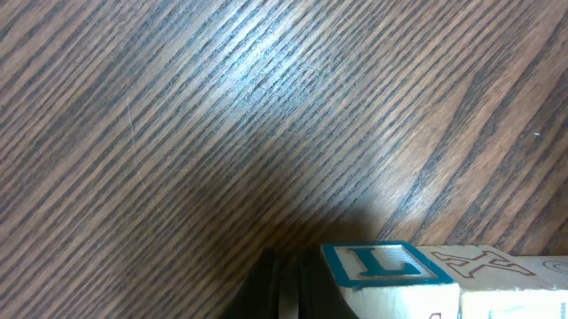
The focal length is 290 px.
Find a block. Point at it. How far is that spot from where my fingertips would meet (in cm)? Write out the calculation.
Where the fingertips would meet: at (281, 261), depth ≈ 9.5 cm
Block: at (389, 280), depth ≈ 7.2 cm
Forward = object depth - fingertip depth = 7.2 - 9.5 = -2.3 cm
Right of the fingertips ≈ 2.7 cm
Down from the fingertips ≈ -0.4 cm
Distance = sqrt(forward^2 + right^2 + down^2) = sqrt((-2.3)^2 + 2.7^2 + (-0.4)^2) = 3.6 cm
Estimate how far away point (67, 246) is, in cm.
9.5
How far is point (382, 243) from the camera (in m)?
0.094
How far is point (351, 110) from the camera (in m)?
0.094
